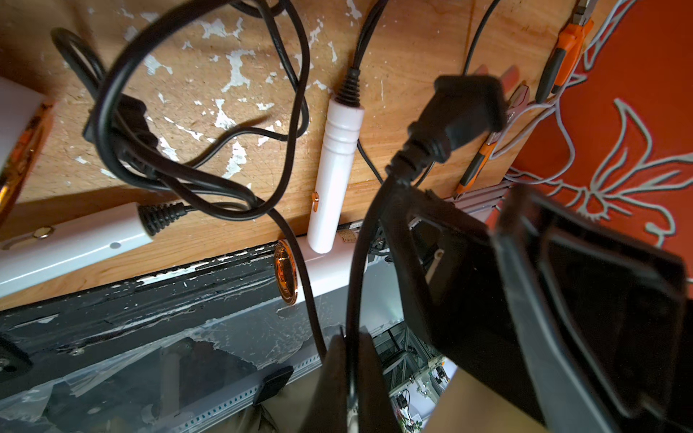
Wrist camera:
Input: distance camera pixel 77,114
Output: 15.3 centimetres
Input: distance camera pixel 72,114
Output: 15.2 centimetres
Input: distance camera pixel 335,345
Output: 8.5 centimetres
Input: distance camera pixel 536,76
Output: 37.4 centimetres
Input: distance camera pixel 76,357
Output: 26.8 centimetres
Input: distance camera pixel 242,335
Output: 41.0 centimetres
